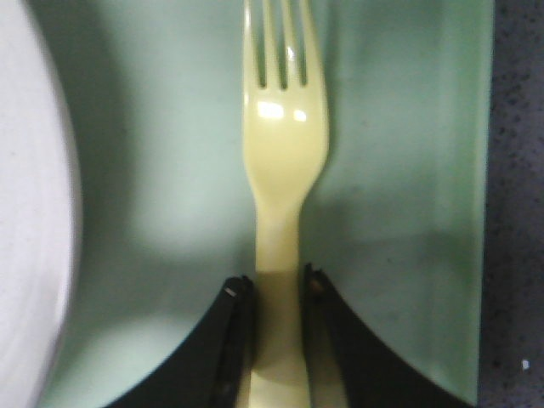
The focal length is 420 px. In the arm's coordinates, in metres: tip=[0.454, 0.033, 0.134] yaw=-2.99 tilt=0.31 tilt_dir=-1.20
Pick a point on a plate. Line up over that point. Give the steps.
Plate: at (150, 70)
Where the gripper would land: (280, 308)
Offset right in the image ≈ -0.037 m
Offset up in the image ≈ 0.068 m
Image right, in the arm's axes = (cos(yaw), sin(yaw)) = (cos(-2.99), sin(-2.99)) = (-0.989, -0.151)
Image up, in the arm's axes = (-sin(yaw), cos(yaw)) = (0.151, -0.989)
Move = offset right · image right + offset up · image up = -0.037 · (-0.989, -0.151) + 0.068 · (0.151, -0.989) = (0.047, -0.062) m
Target = tip + move = (0.454, 0.033) + (0.047, -0.062) = (0.501, -0.029) m
Distance to move = √(0.047² + (-0.062)²) = 0.078 m
Lined up already (within 0.02 m)? 0.078 ≥ 0.02, so no
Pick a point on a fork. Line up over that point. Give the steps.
Fork: at (286, 115)
Where the gripper would land: (280, 308)
Offset right in the image ≈ 0.003 m
Offset up in the image ≈ 0.053 m
Image right, in the arm's axes = (cos(yaw), sin(yaw)) = (cos(-2.99), sin(-2.99)) = (-0.989, -0.151)
Image up, in the arm's axes = (-sin(yaw), cos(yaw)) = (0.151, -0.989)
Move = offset right · image right + offset up · image up = 0.003 · (-0.989, -0.151) + 0.053 · (0.151, -0.989) = (0.005, -0.053) m
Target = tip + move = (0.454, 0.033) + (0.005, -0.053) = (0.459, -0.020) m
Distance to move = √(0.005² + (-0.053)²) = 0.053 m
Lined up already (within 0.02 m)? 0.053 ≥ 0.02, so no
